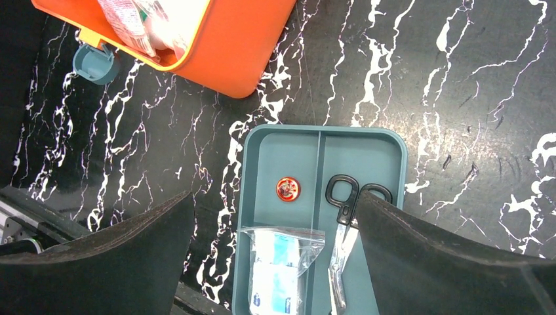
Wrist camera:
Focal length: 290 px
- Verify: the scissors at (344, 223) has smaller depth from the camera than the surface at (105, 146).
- yes
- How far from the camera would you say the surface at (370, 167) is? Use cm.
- 27.7cm
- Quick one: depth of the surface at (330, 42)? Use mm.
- 296mm
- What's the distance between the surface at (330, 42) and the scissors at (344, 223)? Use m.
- 0.186m
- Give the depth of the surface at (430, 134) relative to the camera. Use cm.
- 26.0cm
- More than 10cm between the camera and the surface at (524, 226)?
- yes
